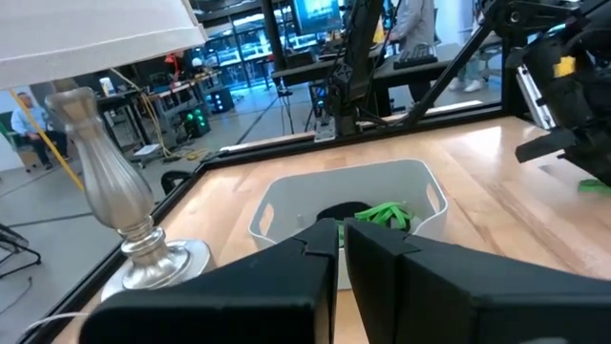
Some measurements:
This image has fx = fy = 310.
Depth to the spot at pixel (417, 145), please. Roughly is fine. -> 63 centimetres
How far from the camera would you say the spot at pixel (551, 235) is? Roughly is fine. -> 33 centimetres
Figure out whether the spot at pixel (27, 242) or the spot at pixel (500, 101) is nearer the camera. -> The spot at pixel (500, 101)
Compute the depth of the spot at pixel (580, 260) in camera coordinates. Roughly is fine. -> 29 centimetres
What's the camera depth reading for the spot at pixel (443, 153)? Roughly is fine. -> 57 centimetres
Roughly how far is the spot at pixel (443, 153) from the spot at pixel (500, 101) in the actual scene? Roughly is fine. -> 25 centimetres
